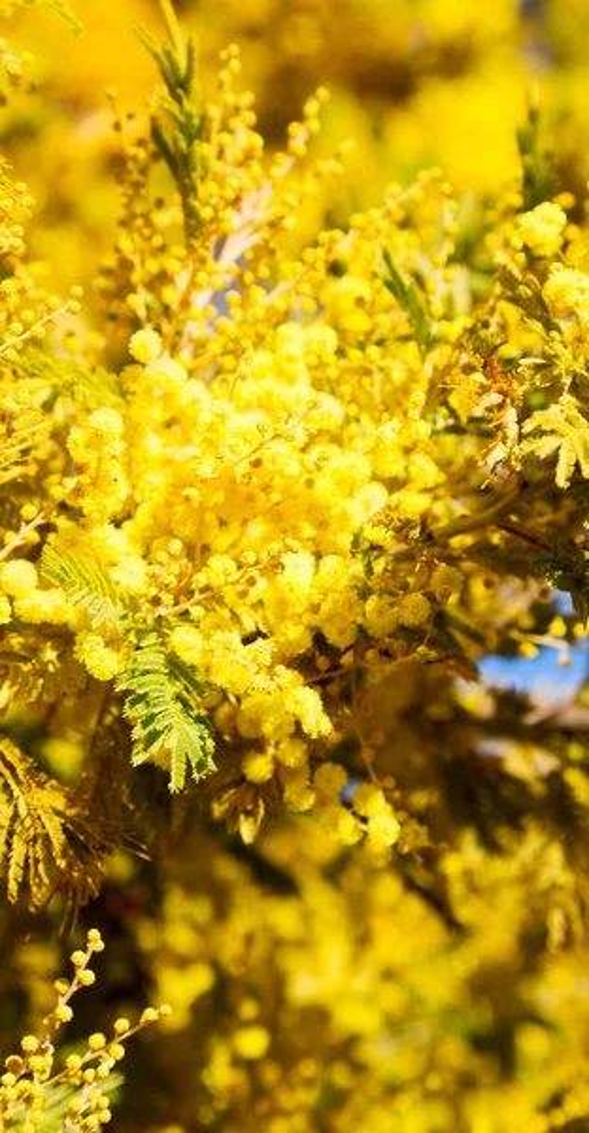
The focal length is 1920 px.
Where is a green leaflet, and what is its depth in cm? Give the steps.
Pixel: (167, 710)
Edge pixels: (144, 635), (195, 778)
Size in the image = sqrt((195 - 144)**2 + (778 - 635)**2) = 152 px
True size ~ 2.7 cm
Distance = focal length * true size / size in the image = 1920 * 2.7 / 152 = 34.1 cm
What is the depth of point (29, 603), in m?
0.349
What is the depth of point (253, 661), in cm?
34.8
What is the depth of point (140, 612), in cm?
35.6
